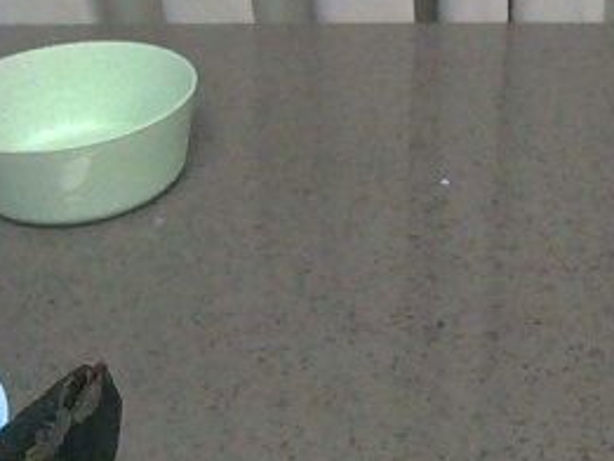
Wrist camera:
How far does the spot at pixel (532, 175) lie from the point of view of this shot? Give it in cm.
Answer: 43.9 centimetres
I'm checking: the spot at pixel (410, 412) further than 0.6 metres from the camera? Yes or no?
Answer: no
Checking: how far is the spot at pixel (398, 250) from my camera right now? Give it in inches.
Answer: 15.5 inches
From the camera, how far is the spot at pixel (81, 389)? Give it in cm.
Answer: 9.5 centimetres
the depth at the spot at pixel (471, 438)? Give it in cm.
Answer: 30.2 centimetres
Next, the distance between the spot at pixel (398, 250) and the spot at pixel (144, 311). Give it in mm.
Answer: 105 millimetres
